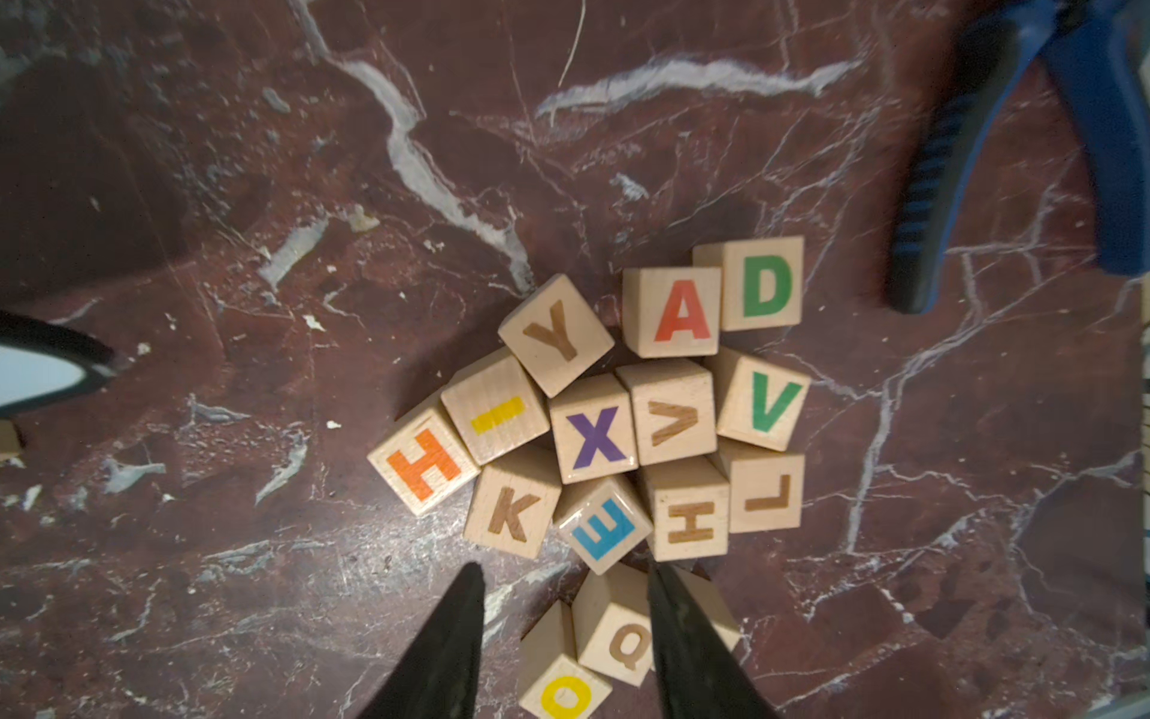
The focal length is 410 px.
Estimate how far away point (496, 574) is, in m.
0.190
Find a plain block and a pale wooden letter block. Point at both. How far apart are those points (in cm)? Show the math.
Plain block: at (557, 335), depth ≈ 14.1 cm
Pale wooden letter block: at (517, 488), depth ≈ 15.0 cm
Offset in the image plane ≈ 5.4 cm
Depth offset = 15.0 - 14.1 = 0.9 cm
Total distance = sqrt(offset in the image plane^2 + depth offset^2) = sqrt(5.4^2 + 0.9^2) = 5.5 cm
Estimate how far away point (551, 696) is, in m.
0.170
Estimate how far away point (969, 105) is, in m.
0.153
